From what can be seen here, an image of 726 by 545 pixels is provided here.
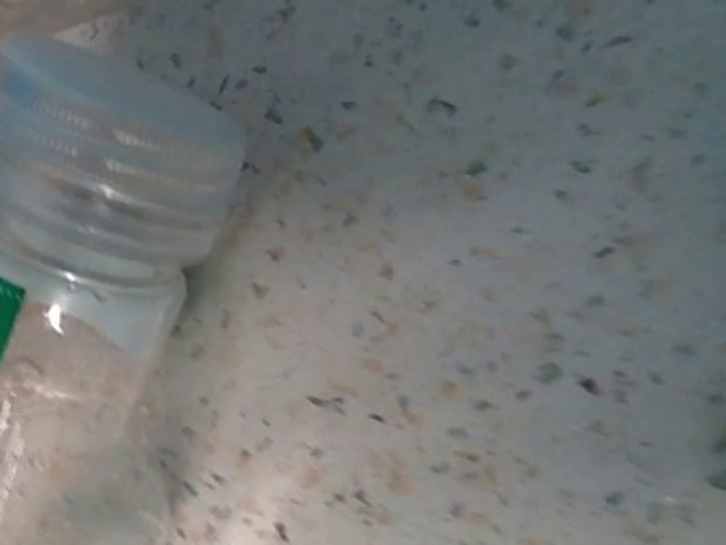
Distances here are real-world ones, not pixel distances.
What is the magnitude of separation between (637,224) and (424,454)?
0.047 meters

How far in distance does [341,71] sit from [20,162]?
5.2cm

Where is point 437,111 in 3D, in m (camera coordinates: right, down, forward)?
(0.011, -0.024, 0.129)

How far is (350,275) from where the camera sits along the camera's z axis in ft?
0.448

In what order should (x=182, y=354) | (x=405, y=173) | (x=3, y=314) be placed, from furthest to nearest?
(x=182, y=354), (x=405, y=173), (x=3, y=314)

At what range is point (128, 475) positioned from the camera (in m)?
0.135

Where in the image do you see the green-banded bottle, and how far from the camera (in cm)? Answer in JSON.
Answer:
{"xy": [26, 439], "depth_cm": 11.7}

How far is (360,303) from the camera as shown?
0.136m

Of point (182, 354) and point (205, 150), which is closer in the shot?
point (205, 150)

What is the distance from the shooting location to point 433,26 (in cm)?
12.8

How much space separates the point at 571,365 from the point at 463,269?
0.068 feet

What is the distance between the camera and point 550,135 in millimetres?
122

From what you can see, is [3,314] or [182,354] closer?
[3,314]

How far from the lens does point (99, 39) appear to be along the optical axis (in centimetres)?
15.5

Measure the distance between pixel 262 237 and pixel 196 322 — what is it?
0.021m

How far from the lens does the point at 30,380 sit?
0.373 ft

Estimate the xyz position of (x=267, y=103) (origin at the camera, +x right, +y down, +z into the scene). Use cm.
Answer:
(-1.6, -2.8, 14.1)

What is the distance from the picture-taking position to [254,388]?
0.146 metres
